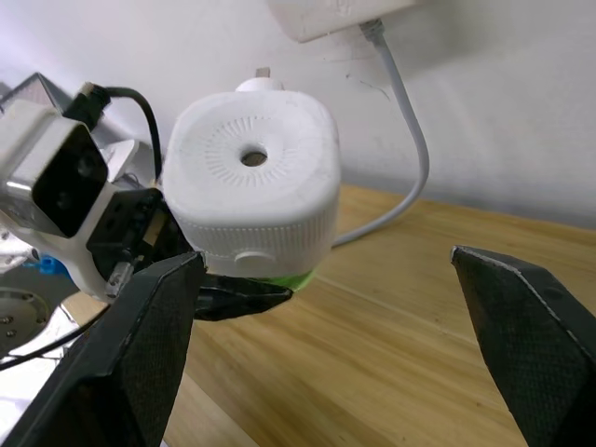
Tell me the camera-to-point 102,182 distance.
About 16.2 centimetres.

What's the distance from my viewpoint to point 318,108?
Close to 12.1 centimetres.

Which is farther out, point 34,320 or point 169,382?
Point 34,320, it's more distant.

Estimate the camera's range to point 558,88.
Around 21.6 centimetres.

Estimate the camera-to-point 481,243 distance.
Approximately 26.3 centimetres.

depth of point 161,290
About 7.4 centimetres.

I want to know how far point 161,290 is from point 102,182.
Just about 11.0 centimetres.

